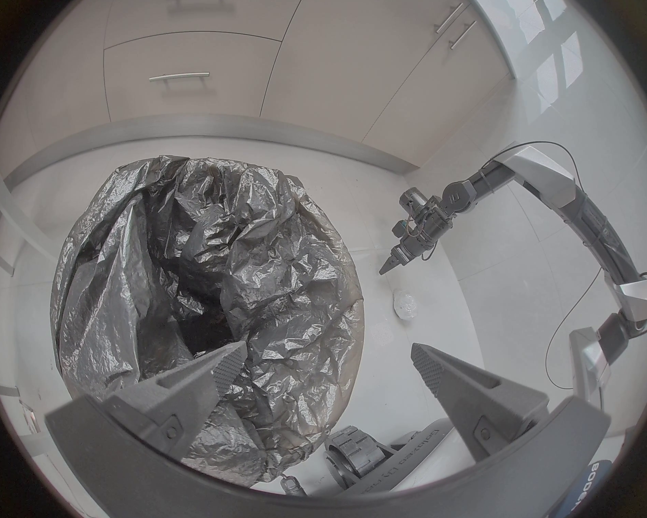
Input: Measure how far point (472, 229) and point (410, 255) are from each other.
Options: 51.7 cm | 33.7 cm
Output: 51.7 cm
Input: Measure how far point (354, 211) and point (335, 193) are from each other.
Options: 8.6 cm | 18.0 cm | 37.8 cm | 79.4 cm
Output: 8.6 cm
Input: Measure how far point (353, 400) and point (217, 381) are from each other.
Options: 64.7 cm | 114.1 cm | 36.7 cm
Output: 36.7 cm
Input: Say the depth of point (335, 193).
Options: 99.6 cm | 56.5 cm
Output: 56.5 cm
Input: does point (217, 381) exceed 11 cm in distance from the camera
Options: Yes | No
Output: No
